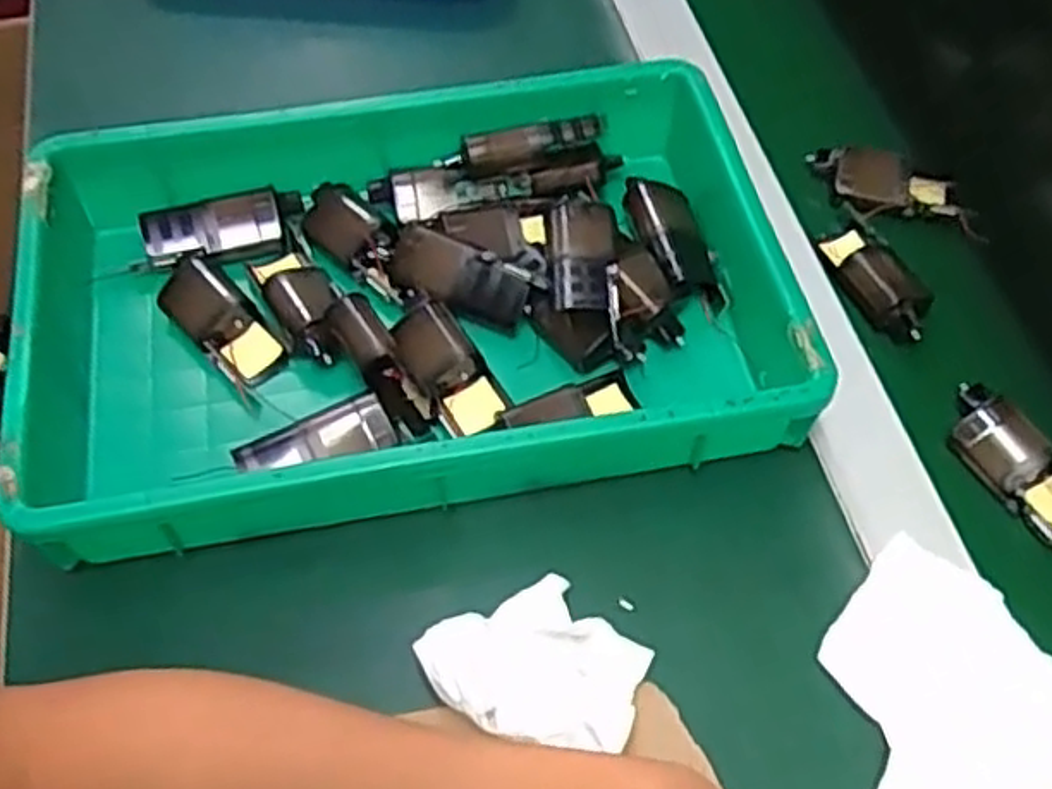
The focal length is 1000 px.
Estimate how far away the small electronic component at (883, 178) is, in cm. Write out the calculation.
Endpoints: (812, 174), (955, 189)
Actual size ≈ 8.5 cm
Apparent size = sqrt((955 - 812)^2 + (189 - 174)^2) = 144 px
Distance from the camera = focal length * actual size / apparent size = 1000 * 8.5 / 144 = 59.0 cm
